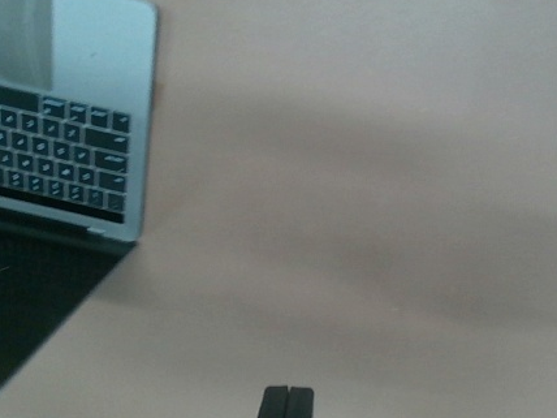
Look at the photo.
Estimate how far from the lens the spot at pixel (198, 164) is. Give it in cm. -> 46.0 cm
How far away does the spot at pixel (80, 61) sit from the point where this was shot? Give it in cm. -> 43.6 cm
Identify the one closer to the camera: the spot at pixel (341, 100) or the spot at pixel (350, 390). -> The spot at pixel (341, 100)
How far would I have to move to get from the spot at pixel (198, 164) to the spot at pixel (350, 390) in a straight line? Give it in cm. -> 27.7 cm
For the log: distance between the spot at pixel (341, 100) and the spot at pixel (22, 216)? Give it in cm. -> 31.6 cm
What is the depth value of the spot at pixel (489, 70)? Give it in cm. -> 39.6 cm
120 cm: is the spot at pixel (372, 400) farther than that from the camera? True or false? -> False
